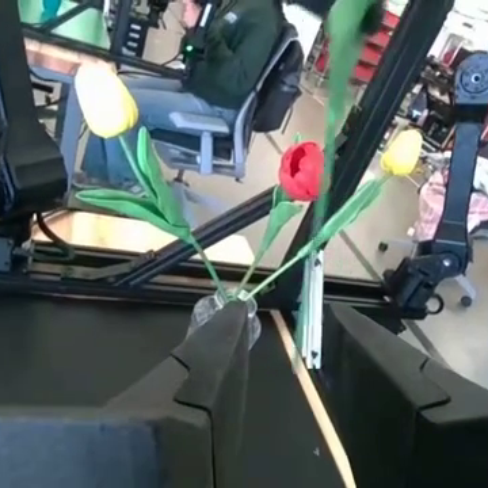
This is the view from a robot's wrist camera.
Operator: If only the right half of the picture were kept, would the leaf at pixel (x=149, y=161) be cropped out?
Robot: yes
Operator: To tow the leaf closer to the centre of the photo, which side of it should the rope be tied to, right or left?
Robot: right
